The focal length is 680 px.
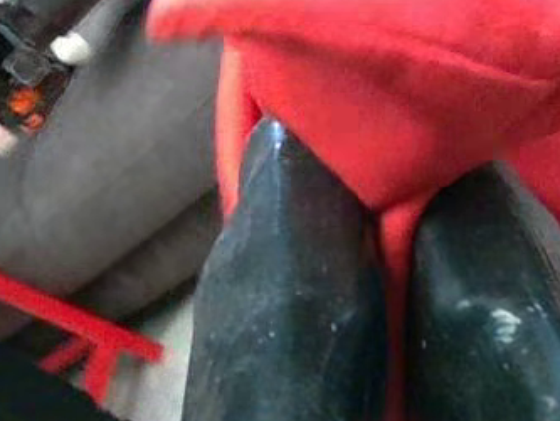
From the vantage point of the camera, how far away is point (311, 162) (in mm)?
62

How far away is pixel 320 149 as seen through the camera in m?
0.062

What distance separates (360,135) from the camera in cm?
6.0

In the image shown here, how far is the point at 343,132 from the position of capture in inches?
2.37

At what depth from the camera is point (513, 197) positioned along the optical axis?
0.196ft

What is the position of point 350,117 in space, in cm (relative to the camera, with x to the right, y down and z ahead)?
(0.6, -0.8, 5.9)

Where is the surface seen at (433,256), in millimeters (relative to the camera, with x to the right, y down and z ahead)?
(13, 4, 59)

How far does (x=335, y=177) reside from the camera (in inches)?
2.42

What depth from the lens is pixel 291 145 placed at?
0.063m

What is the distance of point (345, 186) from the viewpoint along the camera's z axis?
61 mm

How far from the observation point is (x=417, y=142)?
5.9cm
